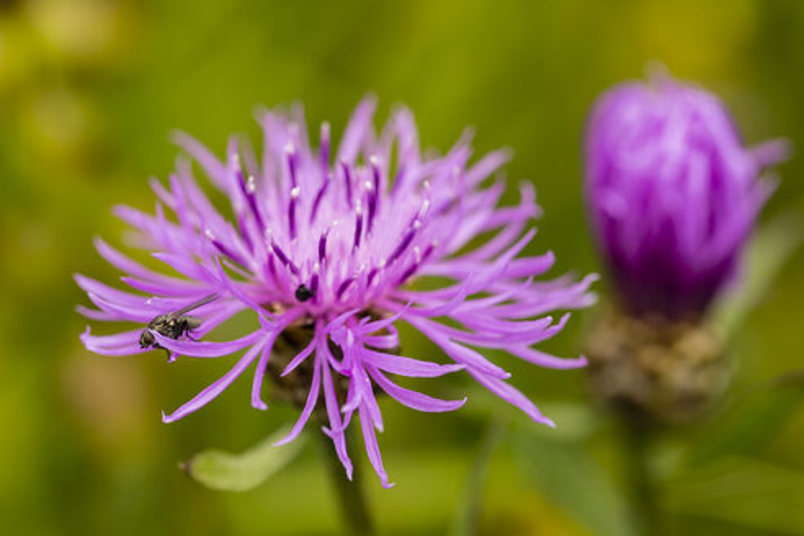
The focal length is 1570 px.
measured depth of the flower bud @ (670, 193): 6 inches.
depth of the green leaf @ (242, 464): 4 inches.
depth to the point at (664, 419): 6 inches.
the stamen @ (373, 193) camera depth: 5 inches.
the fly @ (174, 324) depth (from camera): 4 inches.
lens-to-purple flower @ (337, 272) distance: 5 inches.
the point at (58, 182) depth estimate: 7 inches.
